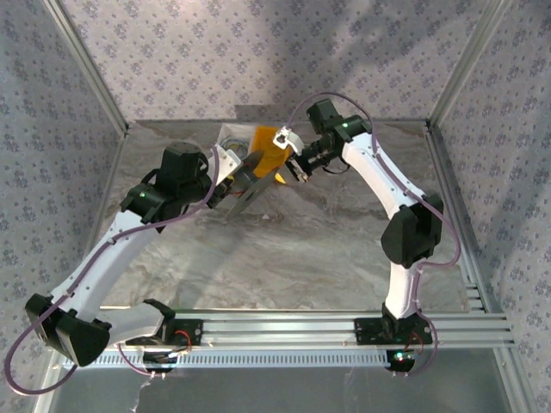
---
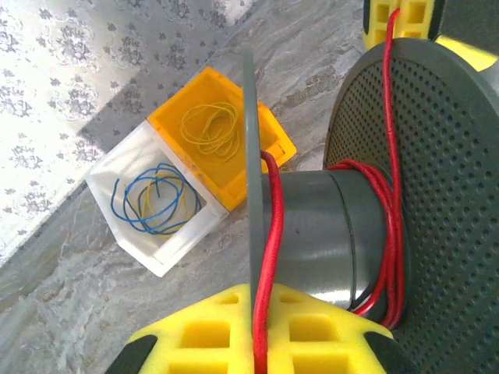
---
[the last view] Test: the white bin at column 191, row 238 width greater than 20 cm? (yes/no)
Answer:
No.
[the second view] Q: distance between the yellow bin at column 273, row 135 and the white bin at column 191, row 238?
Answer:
17.0 cm.
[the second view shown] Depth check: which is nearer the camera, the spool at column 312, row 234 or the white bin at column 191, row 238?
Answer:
The spool.
